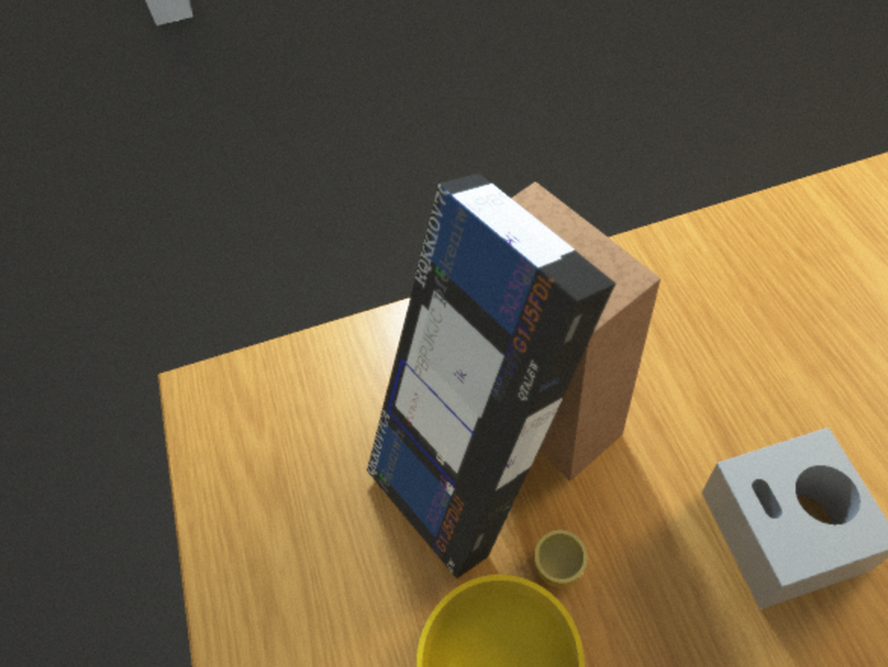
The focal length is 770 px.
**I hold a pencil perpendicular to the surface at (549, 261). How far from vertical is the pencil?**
22°

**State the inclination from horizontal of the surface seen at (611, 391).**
90°

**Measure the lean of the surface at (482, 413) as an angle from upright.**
22°

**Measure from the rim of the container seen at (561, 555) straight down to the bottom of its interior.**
11 mm

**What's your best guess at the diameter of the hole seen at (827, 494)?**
35 mm

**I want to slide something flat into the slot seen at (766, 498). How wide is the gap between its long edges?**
10 mm

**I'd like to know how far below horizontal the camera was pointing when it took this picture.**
57°

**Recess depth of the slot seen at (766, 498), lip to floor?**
18 mm

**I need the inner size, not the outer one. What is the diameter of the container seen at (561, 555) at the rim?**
27 mm

